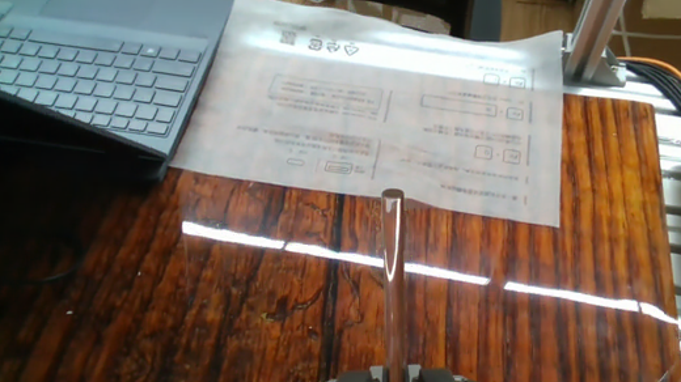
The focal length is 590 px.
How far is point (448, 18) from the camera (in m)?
1.206
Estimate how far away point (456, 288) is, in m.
0.472
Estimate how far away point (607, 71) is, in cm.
59.5
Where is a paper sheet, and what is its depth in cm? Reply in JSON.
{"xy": [356, 106], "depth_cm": 56.9}
